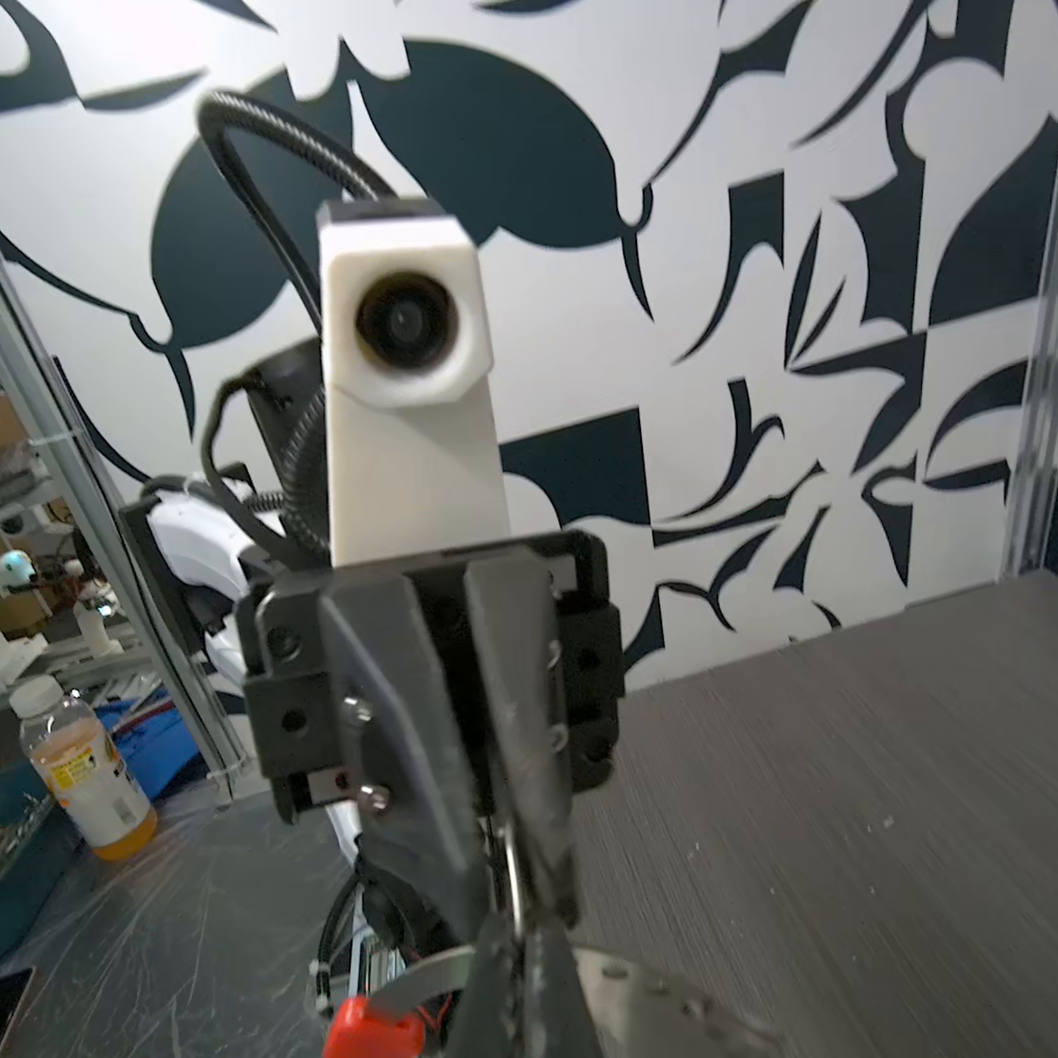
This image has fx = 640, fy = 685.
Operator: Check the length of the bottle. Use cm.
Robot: 20.2
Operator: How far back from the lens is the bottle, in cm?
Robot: 63.1
